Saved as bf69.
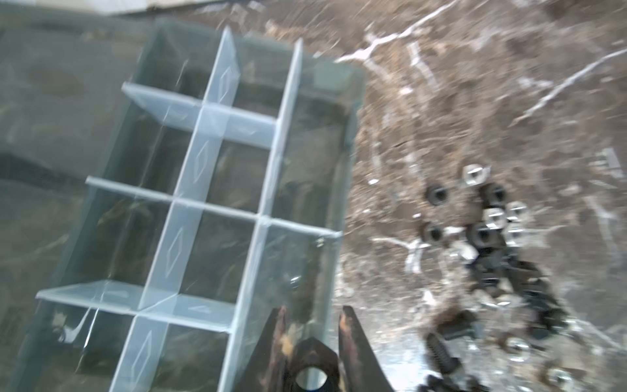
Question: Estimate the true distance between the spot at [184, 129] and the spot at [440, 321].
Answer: Approx. 31.1 cm

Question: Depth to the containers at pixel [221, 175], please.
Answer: Approx. 22.0 cm

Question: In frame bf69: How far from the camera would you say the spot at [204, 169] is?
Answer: Approx. 19.9 cm

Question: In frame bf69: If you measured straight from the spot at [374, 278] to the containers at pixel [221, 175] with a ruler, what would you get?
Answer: Approx. 18.0 cm

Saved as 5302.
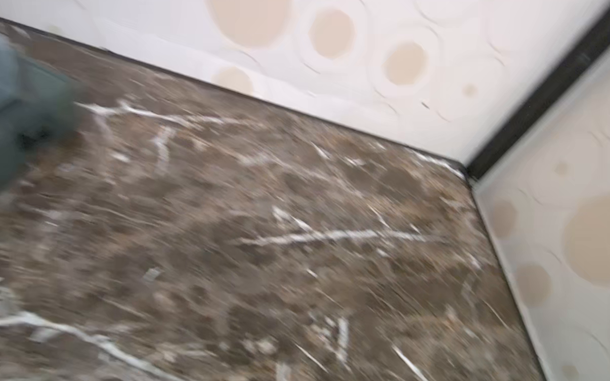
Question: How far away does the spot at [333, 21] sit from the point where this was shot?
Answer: Approx. 46.1 cm

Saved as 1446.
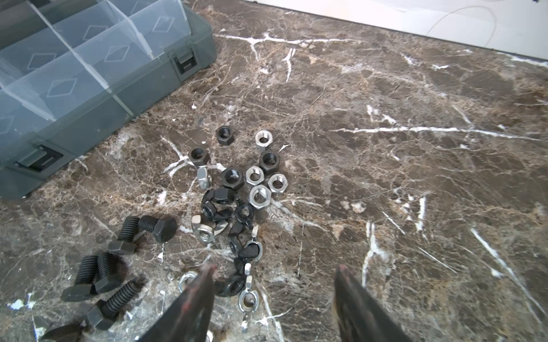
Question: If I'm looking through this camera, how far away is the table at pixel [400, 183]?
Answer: Approx. 23.0 cm

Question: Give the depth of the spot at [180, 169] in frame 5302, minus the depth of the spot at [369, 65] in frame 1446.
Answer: 6.4 cm

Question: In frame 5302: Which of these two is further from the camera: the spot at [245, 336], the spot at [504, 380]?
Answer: The spot at [504, 380]

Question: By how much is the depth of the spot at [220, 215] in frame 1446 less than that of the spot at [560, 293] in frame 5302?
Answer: 22.4 cm

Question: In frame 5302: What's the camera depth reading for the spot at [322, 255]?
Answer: Approx. 35.6 cm

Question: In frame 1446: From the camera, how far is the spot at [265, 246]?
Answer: Approx. 20.2 cm

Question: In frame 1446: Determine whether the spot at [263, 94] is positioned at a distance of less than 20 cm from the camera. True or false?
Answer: False

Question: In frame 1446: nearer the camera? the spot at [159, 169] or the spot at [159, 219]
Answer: The spot at [159, 219]

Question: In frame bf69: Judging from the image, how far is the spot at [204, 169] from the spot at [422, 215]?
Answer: Approx. 22.3 cm

